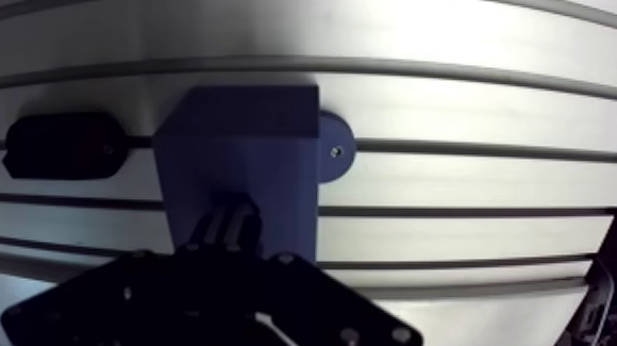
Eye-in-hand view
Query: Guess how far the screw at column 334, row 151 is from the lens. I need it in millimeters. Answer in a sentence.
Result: From the viewpoint of this photo, the screw at column 334, row 151 is 244 mm away.
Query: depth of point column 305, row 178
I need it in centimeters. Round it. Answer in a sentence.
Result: In camera coordinates, point column 305, row 178 has a depth of 18 cm.
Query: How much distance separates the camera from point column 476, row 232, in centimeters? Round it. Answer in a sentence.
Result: The range from the camera to point column 476, row 232 is 28 cm.
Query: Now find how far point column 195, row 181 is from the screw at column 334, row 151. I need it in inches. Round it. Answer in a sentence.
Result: The screw at column 334, row 151 and point column 195, row 181 sit about 4 in from each other.
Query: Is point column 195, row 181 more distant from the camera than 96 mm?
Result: yes
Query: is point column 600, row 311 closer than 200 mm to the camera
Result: no
